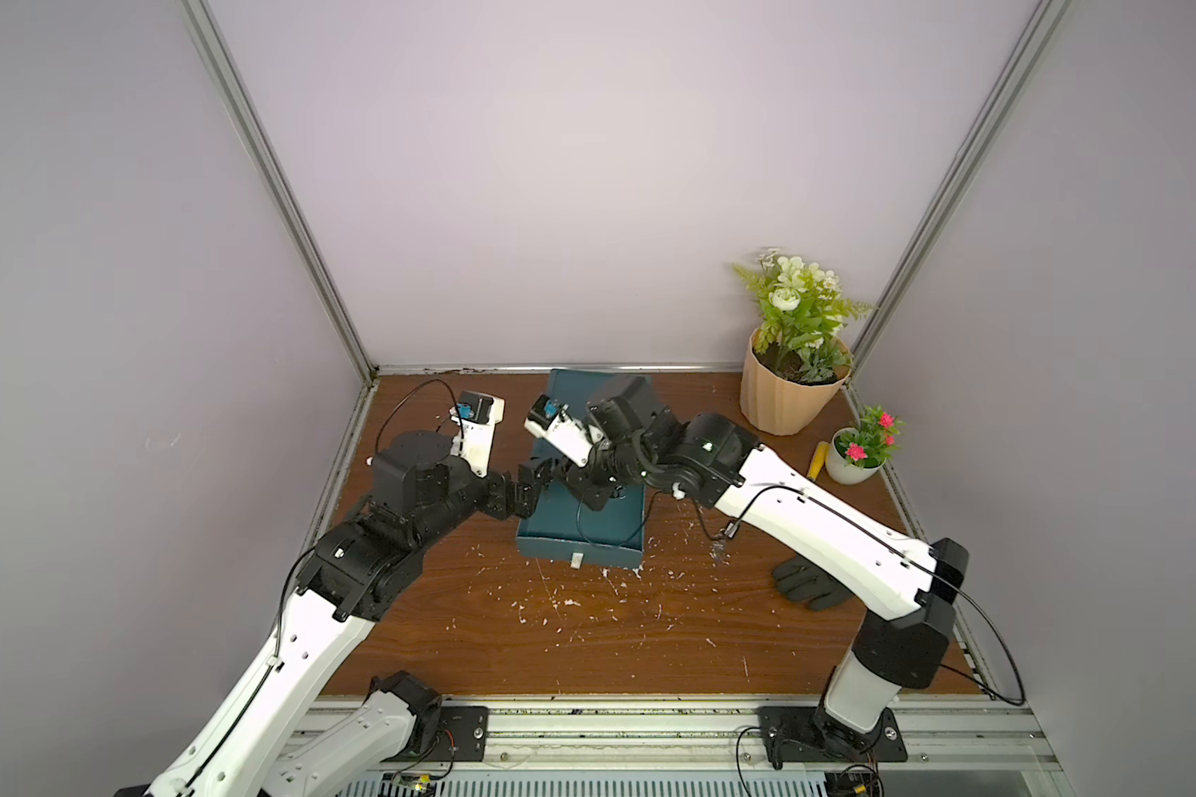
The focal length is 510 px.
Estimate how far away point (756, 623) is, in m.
0.86
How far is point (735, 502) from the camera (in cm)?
47.3
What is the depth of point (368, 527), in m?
0.50
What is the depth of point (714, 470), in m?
0.46
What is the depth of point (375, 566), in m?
0.45
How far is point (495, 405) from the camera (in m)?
0.57
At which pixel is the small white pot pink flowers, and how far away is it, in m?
(853, 458), 0.932 m
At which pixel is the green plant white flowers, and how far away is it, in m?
(804, 307), 0.914 m
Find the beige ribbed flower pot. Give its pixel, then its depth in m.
(774, 405), 1.016 m
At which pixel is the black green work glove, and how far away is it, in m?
(797, 573), 0.894 m
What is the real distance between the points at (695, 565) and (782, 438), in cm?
36.2
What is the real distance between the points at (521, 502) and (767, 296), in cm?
63.0
